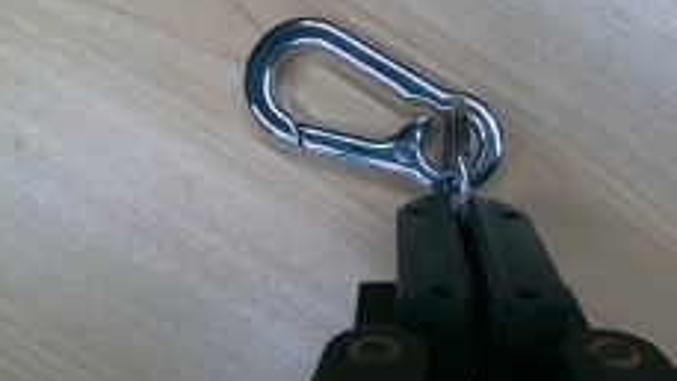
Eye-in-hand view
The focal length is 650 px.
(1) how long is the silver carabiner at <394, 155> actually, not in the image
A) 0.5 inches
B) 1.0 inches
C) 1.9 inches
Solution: C) 1.9 inches
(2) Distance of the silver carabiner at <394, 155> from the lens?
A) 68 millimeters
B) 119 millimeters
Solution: B) 119 millimeters
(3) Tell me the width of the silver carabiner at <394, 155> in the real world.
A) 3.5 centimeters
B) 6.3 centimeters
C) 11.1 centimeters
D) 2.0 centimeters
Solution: D) 2.0 centimeters
